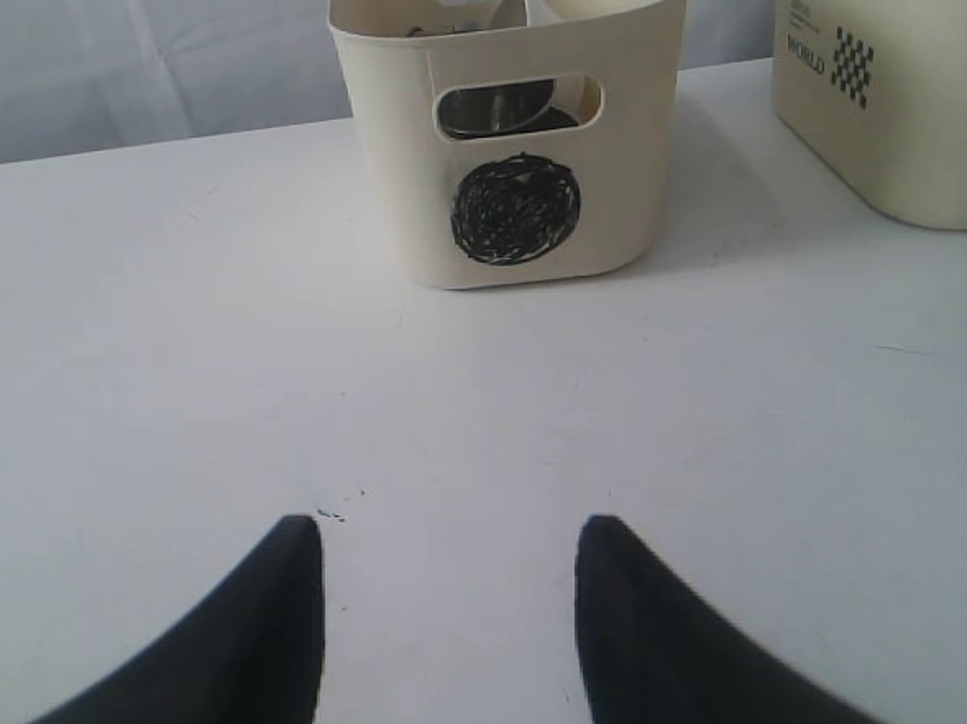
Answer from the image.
The straight-line distance between the gripper tips and the circle bin at (531, 204) is 310 mm.
